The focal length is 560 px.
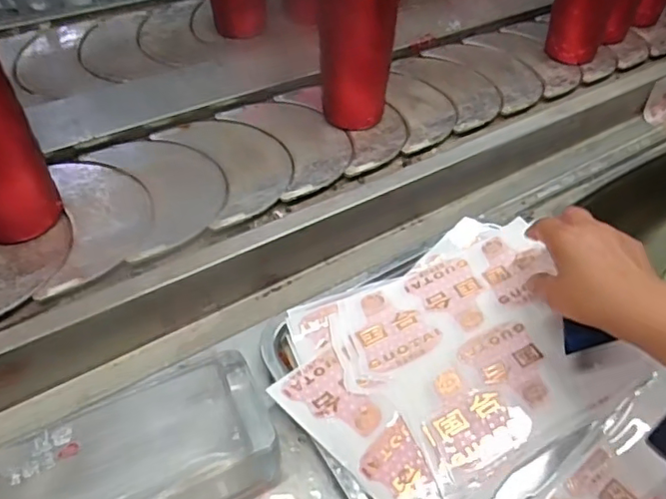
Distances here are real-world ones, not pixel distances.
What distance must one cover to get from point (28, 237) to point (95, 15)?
44.9 centimetres

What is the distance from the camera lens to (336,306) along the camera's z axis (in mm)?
507

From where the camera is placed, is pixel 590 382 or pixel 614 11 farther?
pixel 614 11

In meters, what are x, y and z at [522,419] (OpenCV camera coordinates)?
(0.150, 0.133, 0.437)

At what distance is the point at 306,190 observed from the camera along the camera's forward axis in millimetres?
587

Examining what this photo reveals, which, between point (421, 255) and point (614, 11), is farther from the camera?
point (614, 11)

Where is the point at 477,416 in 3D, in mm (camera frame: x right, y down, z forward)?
(115, 131, 441)

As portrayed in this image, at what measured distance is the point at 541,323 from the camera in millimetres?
495

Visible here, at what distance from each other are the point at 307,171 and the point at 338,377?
0.24 metres

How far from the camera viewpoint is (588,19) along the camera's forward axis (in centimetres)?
72.7

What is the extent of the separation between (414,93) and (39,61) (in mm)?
489

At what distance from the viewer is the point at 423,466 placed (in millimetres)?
415

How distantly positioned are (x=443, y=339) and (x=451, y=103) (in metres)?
0.35

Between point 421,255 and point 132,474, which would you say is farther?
point 421,255

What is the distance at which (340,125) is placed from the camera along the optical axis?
2.180 ft

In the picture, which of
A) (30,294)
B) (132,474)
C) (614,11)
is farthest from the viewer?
(614,11)

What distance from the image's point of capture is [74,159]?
2.100 feet

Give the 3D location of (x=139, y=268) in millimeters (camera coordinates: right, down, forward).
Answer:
(-171, 16, 523)

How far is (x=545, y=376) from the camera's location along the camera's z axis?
18.22 inches

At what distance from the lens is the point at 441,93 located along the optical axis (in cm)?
71.9

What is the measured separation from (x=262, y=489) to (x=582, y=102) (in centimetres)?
59.0

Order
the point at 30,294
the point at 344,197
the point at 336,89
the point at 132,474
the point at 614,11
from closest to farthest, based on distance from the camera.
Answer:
the point at 132,474, the point at 30,294, the point at 344,197, the point at 336,89, the point at 614,11

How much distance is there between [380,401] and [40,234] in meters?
0.36
